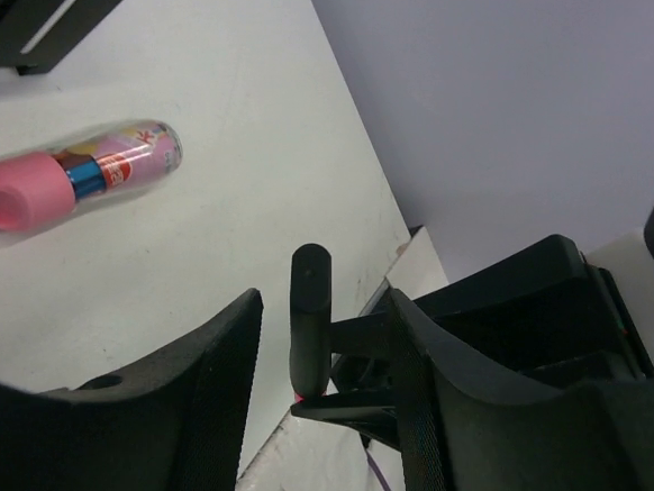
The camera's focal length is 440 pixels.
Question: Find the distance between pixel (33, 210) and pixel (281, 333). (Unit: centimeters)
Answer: Approximately 25.0 cm.

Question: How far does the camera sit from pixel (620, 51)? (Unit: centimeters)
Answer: About 55.7 cm.

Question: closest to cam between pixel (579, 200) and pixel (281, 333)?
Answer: Pixel (281, 333) is in front.

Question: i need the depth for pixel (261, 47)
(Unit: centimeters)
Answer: Depth: 53.2 cm.

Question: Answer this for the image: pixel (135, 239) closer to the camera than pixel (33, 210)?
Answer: no

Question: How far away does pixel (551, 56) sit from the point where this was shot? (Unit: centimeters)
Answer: Its depth is about 59.5 cm.

